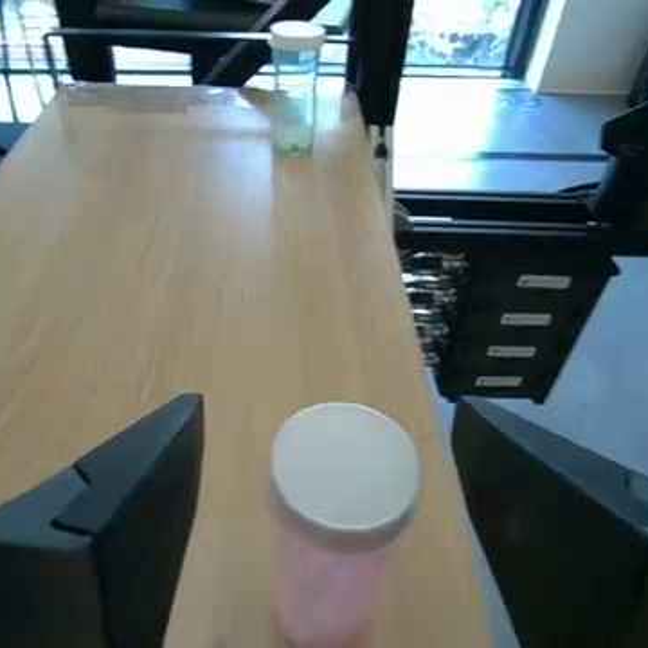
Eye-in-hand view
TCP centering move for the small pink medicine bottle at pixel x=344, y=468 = 0.2 centimeters to the right, 0.2 centimeters down
